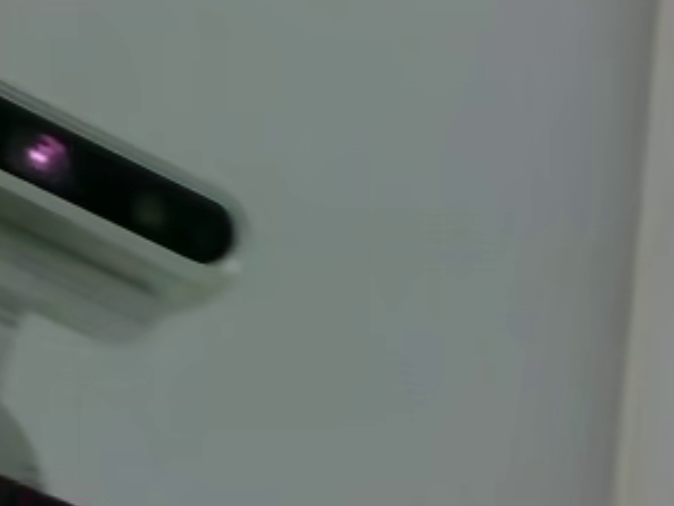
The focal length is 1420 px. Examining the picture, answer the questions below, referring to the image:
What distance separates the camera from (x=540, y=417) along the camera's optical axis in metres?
0.84

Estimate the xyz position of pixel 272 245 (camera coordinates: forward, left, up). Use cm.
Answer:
(77.5, 3.5, 0.4)

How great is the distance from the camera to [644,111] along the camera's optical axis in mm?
836

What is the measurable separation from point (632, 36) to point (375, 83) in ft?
0.50

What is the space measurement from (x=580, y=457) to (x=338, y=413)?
0.498 ft

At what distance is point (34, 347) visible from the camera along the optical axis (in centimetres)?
73.8

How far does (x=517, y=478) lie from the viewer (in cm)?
83.8

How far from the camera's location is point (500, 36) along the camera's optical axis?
0.80 meters

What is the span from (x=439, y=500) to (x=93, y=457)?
20.4 centimetres

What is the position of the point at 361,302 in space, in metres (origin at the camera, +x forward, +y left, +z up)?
(0.796, -0.014, -0.028)

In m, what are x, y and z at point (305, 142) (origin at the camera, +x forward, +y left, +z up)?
(0.774, 0.017, 0.060)

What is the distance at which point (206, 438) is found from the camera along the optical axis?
77.7 cm

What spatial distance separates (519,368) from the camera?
0.83 meters

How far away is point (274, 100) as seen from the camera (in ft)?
2.51

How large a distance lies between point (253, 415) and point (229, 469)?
1.30 inches

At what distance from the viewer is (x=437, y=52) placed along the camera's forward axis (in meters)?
0.79

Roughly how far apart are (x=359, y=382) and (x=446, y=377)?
0.171 ft

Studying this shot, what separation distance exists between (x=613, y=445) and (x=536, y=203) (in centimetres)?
15.2
